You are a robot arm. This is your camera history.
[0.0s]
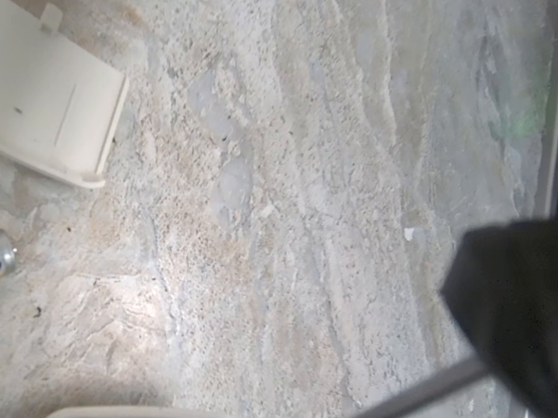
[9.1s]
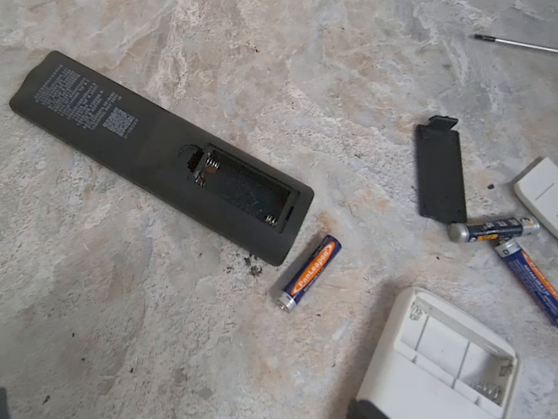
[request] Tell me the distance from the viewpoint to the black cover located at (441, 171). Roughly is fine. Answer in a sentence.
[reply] The distance from the camera to the black cover located at (441, 171) is 10 inches.
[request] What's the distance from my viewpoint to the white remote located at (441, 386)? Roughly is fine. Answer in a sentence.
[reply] Looking through the camera, the white remote located at (441, 386) is about 8 inches away.
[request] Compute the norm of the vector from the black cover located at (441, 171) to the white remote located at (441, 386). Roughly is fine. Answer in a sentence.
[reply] From the black cover located at (441, 171) to the white remote located at (441, 386) it is 4 inches.
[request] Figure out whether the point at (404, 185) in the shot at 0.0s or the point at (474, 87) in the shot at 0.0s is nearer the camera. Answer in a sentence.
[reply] Depth-wise, of the point at (474, 87) in the shot at 0.0s and the point at (404, 185) in the shot at 0.0s, the nearer is the point at (404, 185) in the shot at 0.0s.
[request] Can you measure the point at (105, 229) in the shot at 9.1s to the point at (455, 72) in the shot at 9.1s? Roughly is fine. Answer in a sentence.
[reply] The Euclidean distance from the point at (105, 229) in the shot at 9.1s to the point at (455, 72) in the shot at 9.1s measures 9 inches.
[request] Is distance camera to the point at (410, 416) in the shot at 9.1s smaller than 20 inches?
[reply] Yes
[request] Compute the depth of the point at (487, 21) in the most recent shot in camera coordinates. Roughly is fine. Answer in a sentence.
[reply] The estimated depth of the point at (487, 21) in the most recent shot from the camera is 12 inches.
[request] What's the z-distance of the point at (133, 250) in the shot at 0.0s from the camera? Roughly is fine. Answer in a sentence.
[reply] The point at (133, 250) in the shot at 0.0s lies at roughly 4 inches from the camera.
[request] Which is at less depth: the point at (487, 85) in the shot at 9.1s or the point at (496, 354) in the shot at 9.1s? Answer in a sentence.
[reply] Looking at the point at (487, 85) in the shot at 9.1s and the point at (496, 354) in the shot at 9.1s, what sits nearer the lens is the point at (496, 354) in the shot at 9.1s.
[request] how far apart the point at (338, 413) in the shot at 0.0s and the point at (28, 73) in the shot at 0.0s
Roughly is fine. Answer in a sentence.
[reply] Taking depth into account, the point at (338, 413) in the shot at 0.0s and the point at (28, 73) in the shot at 0.0s are 6 inches apart.
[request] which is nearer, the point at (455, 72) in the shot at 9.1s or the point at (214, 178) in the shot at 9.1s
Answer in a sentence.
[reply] Of the point at (455, 72) in the shot at 9.1s and the point at (214, 178) in the shot at 9.1s, the one in front from the camera's view is the point at (214, 178) in the shot at 9.1s.
